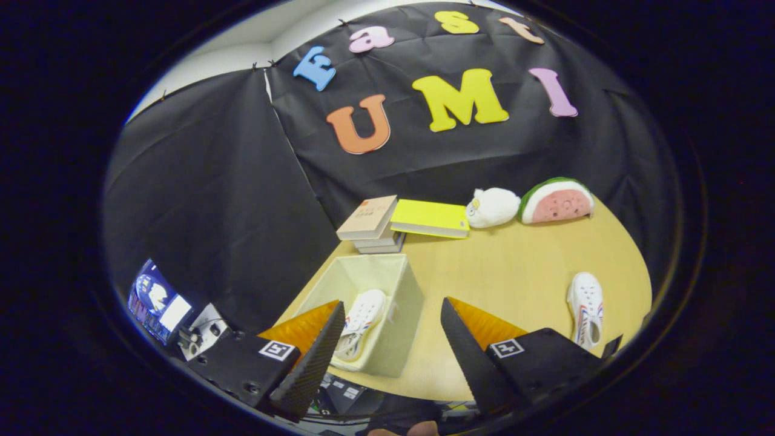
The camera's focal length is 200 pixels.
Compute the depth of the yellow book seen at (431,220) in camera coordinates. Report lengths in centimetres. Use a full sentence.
In this image, the depth of the yellow book seen at (431,220) is roughly 65.5 centimetres.
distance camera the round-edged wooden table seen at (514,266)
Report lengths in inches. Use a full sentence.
The z-distance from the camera to the round-edged wooden table seen at (514,266) is 17.0 inches.
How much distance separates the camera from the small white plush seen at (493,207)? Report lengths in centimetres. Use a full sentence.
Looking through the camera, the small white plush seen at (493,207) is about 57.4 centimetres away.
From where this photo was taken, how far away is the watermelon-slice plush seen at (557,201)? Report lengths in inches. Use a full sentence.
The distance between the lens and the watermelon-slice plush seen at (557,201) is 17.5 inches.
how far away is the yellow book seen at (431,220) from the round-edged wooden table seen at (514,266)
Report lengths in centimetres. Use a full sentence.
The round-edged wooden table seen at (514,266) and the yellow book seen at (431,220) are 32.9 centimetres apart.
